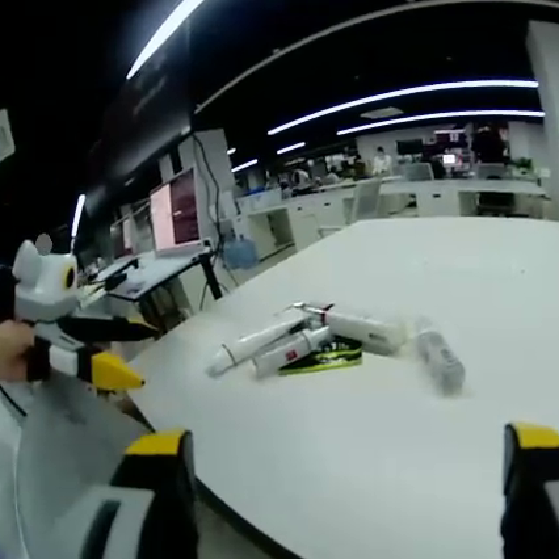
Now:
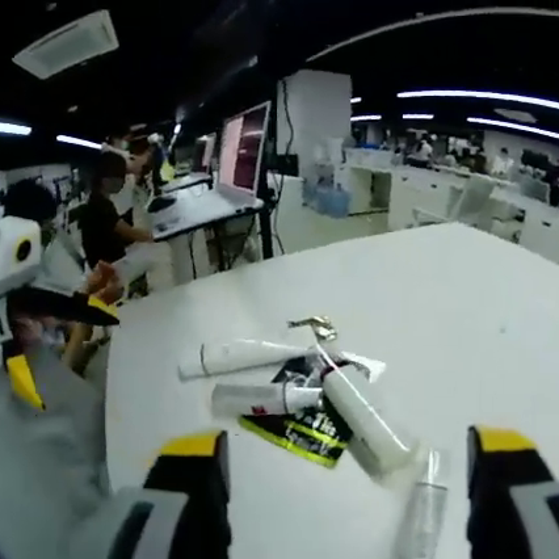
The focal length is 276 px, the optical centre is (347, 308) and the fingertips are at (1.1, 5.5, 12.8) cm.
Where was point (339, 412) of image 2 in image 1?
[344, 335]
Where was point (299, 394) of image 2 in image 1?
[315, 334]
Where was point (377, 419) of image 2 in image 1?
[370, 322]
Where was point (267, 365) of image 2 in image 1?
[278, 339]
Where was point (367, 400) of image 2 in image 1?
[357, 316]
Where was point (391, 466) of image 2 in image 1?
[397, 344]
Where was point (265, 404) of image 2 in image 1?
[295, 348]
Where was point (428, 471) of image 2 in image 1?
[421, 329]
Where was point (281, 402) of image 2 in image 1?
[305, 341]
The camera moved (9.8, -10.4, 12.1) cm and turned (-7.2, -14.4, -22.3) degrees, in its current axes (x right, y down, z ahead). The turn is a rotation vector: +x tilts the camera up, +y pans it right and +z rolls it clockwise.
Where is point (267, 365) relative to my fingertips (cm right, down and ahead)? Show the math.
Same point in image 1: (278, 339)
Lens distortion: small
Corrected for the turn = (278, 339) rotated by (7.2, 14.4, 22.3) degrees = (347, 290)
Disparity in x = 347 − 267 = 80 px
Pixels from centre = 347 − 347 = 0 px
Depth = (focal length × move right − pixels from centre × move ahead) / disparity = (276 × 9.8 − 0 × 12.1) / 80 = (2704.8 − 0) / 80 = 2704.8 / 80 = 33.8 cm
Right of the camera ≈ -10.3 cm
Down from the camera ≈ 7.3 cm
Offset = (right, down, depth) − fingertips = (-10.3, 7.3, 33.8) − (1.1, 5.5, 12.8) = (-11.4, 1.8, 21.0) cm
Between the fingers? no
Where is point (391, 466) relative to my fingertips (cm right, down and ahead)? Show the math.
Same point in image 1: (397, 344)
Lens distortion: too large to triangulate
Depth by eye ≈ 22.1 cm
Right of the camera ≈ 4.1 cm
Down from the camera ≈ 14.5 cm
Offset = (right, down, depth) − fingertips = (4.1, 14.5, 22.1) − (1.1, 5.5, 12.8) = (3.0, 9.0, 9.3) cm
Between the fingers? no
